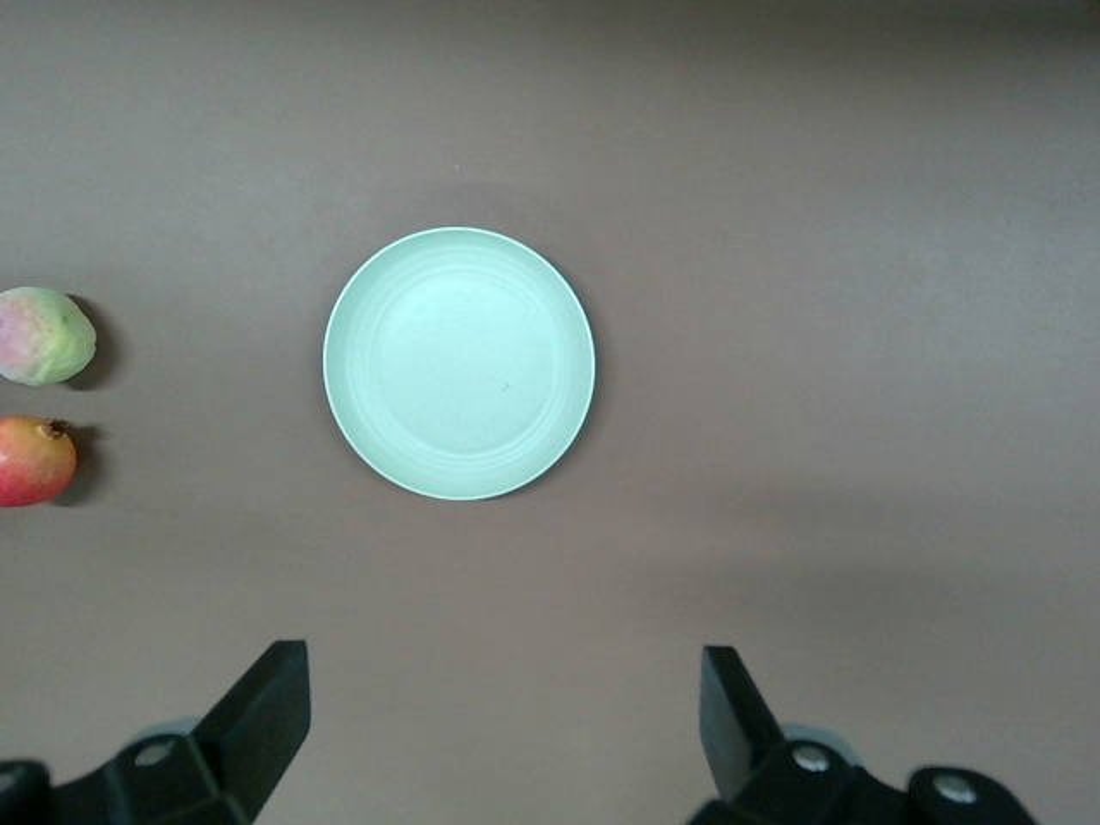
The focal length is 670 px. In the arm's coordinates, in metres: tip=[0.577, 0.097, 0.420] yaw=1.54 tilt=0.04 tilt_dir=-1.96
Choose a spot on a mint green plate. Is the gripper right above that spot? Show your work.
Mint green plate: at (459, 353)
Going straight down, the gripper lands at: (554, 435)
Error right in the image ≈ -0.081 m
Error up in the image ≈ 0.072 m
Image right, in the arm's axes = (cos(yaw), sin(yaw)) = (cos(1.54), sin(1.54)) = (0.031, 1.000)
Image up, in the arm's axes = (-sin(yaw), cos(yaw)) = (-1.000, 0.031)
Move = error right × image right + error up × image up = -0.081 × (0.031, 1.000) + 0.072 × (-1.000, 0.031) = (-0.075, -0.079) m
Goal = tip + move = (0.577, 0.097) + (-0.075, -0.079) = (0.502, 0.018) m
Length of the move = √((-0.075)² + (-0.079)²) = 0.109 m
Lined up (within 0.02 m)? 0.109 ≥ 0.02, so no
